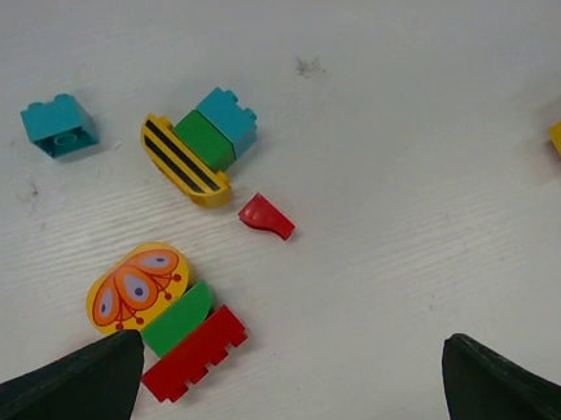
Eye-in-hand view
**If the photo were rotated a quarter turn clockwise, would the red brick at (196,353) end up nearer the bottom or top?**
top

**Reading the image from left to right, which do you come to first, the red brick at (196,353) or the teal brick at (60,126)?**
the teal brick

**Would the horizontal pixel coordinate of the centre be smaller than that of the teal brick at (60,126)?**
no

